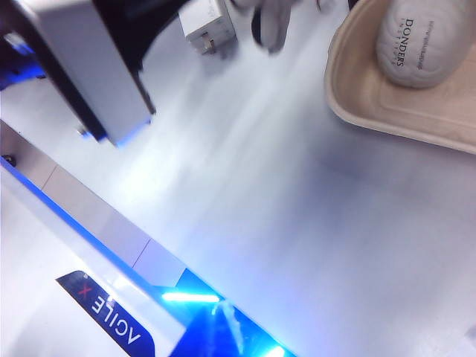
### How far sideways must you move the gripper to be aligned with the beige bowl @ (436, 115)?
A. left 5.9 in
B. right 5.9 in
B

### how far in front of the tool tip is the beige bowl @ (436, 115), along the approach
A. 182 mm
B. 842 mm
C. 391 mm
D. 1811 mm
A

